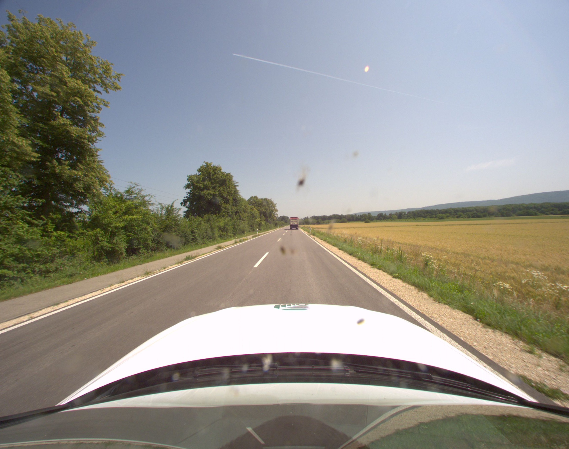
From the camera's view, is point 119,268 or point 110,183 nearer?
point 119,268

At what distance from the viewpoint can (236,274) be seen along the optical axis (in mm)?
6737

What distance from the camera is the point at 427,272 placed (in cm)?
657

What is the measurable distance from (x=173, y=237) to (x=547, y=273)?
19450 millimetres

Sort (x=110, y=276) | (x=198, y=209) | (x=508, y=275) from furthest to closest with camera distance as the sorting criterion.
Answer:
1. (x=198, y=209)
2. (x=110, y=276)
3. (x=508, y=275)

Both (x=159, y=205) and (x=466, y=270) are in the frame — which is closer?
(x=466, y=270)

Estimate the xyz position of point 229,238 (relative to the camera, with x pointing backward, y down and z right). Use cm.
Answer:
(-2899, 211, -798)

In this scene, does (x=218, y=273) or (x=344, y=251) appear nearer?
(x=218, y=273)

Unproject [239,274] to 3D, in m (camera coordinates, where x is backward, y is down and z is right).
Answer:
(-6.63, 1.59, -1.52)

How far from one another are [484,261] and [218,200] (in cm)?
3133

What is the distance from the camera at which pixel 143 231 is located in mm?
14023

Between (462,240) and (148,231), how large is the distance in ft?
71.2

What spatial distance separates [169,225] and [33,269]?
8.36 m

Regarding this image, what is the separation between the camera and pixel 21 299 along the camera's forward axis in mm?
6081

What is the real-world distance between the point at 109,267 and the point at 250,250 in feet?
22.8

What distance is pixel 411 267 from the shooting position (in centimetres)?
752

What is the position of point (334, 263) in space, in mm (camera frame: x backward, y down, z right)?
(-8376, 1551, 1798)

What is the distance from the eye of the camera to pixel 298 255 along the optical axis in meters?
10.3

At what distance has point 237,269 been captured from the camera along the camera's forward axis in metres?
7.58

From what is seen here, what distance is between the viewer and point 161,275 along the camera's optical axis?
23.8ft

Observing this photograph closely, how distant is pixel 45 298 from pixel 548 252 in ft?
59.7

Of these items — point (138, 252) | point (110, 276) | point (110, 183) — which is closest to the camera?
point (110, 276)

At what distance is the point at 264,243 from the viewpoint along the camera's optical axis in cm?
1766
